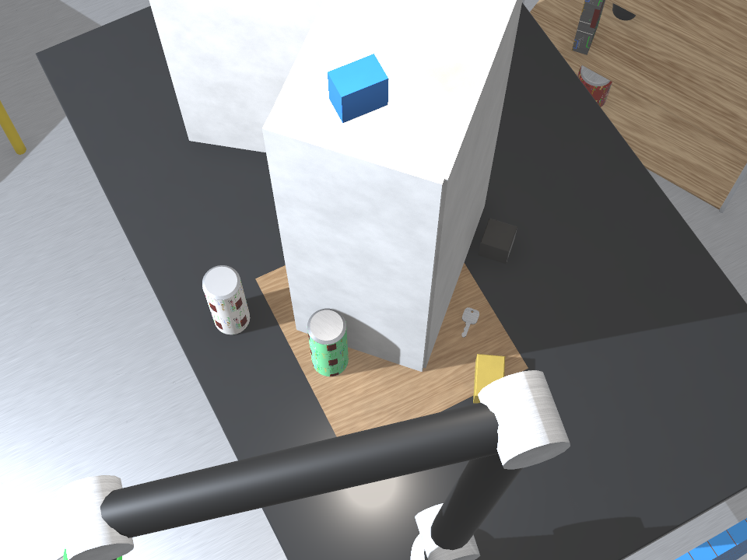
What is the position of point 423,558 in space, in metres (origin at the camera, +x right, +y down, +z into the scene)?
(0.066, 0.368, 1.457)

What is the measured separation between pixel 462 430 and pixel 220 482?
0.230m

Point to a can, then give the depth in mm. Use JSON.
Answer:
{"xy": [328, 341], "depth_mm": 1482}

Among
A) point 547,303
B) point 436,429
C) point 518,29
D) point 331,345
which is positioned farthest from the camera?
point 518,29

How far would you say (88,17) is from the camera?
3.009 meters

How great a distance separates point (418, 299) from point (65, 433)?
55.03 inches

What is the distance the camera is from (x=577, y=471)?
1542mm

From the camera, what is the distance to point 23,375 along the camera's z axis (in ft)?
8.438

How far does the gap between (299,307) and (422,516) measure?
1.182 feet

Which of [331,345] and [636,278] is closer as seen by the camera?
[331,345]

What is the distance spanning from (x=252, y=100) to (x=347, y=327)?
36.9 centimetres

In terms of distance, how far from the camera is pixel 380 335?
1534 mm

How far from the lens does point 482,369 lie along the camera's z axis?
156.9cm

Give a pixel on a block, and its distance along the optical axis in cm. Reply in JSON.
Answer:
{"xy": [358, 88], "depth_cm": 110.4}

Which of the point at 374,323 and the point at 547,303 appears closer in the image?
the point at 374,323

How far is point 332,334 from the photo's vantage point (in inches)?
58.47

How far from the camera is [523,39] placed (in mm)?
1855

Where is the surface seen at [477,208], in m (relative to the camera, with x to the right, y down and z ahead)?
(0.150, -0.104, 1.594)

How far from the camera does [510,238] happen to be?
164.6 centimetres
